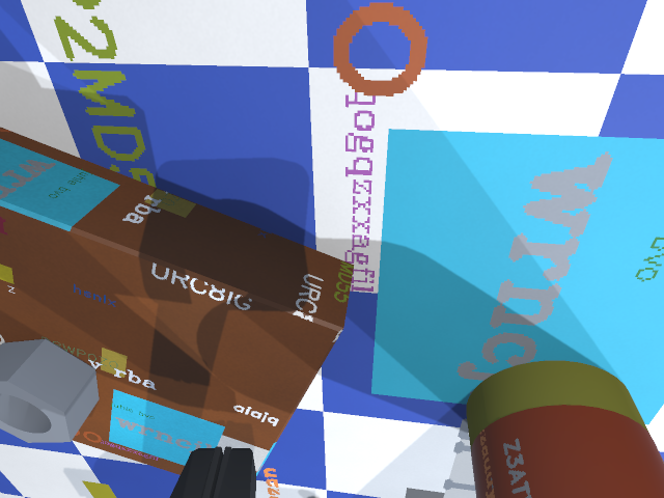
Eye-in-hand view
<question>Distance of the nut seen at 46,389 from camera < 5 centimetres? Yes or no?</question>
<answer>No.</answer>
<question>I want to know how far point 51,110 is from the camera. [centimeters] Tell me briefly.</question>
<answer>Measured from the camera, point 51,110 is 10.1 centimetres away.</answer>
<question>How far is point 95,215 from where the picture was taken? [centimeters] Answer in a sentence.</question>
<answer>As far as I can tell, point 95,215 is 9.4 centimetres from the camera.</answer>
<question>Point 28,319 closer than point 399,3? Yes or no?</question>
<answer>No.</answer>
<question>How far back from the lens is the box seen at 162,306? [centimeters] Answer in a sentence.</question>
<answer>Along the camera's viewing axis, the box seen at 162,306 is 9.9 centimetres out.</answer>
